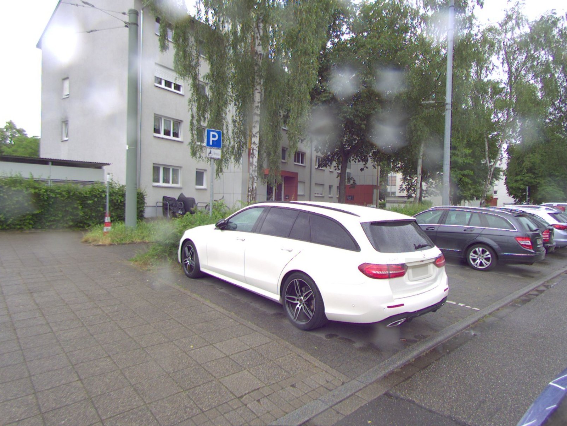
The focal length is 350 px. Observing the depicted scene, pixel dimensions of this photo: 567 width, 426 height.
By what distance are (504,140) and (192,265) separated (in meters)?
30.7

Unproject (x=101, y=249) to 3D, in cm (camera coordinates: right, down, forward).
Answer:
(-440, 85, 841)

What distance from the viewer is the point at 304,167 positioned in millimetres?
32669

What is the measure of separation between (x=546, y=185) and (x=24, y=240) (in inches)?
2770

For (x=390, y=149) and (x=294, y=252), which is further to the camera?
(x=390, y=149)

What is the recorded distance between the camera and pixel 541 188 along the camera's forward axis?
209ft

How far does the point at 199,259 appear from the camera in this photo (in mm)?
6182

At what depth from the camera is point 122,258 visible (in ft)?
24.5

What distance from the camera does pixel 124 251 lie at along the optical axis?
822cm

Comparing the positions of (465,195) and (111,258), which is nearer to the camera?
(111,258)

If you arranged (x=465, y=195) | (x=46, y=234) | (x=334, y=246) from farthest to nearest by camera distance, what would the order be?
1. (x=465, y=195)
2. (x=46, y=234)
3. (x=334, y=246)

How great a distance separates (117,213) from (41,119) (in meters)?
16.2

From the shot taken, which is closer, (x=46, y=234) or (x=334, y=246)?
(x=334, y=246)

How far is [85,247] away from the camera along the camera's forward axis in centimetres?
863

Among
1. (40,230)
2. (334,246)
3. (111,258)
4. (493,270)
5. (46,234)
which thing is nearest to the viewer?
(334,246)

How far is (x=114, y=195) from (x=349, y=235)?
1137 cm

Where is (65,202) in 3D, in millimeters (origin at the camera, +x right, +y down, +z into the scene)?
(-7492, -332, 11940)

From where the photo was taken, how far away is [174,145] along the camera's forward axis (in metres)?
20.2

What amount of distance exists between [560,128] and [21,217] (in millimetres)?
37023

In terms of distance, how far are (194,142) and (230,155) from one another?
2161 millimetres

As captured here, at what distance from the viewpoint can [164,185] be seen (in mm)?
19773

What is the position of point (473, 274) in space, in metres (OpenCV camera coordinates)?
(4.13, 1.28, 7.72)

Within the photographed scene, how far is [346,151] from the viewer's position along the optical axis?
2513 cm
